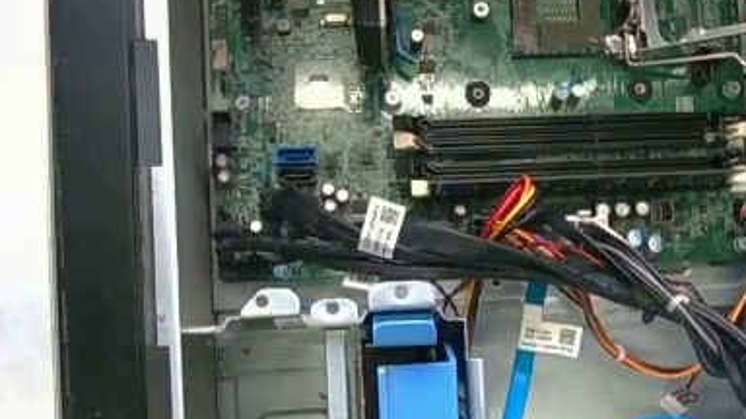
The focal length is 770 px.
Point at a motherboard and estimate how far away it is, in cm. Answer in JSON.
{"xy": [459, 6], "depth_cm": 35.2}
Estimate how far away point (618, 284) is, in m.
0.295
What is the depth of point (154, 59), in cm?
19.1
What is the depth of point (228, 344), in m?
0.354
